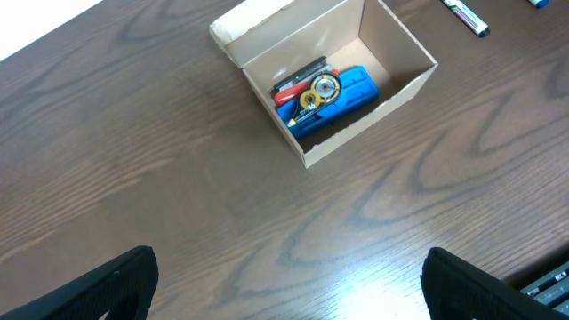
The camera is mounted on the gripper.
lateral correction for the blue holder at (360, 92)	11 cm to the right
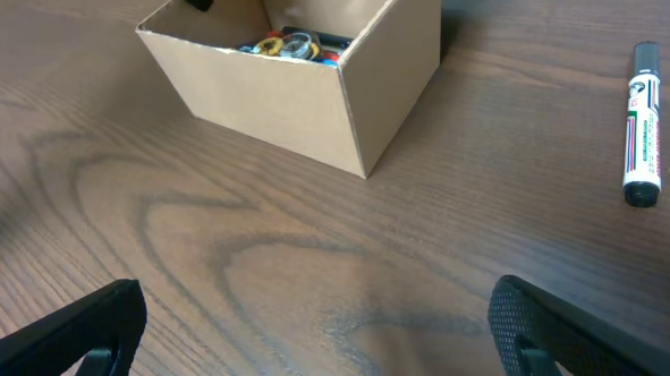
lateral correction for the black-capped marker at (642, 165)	18 cm to the right
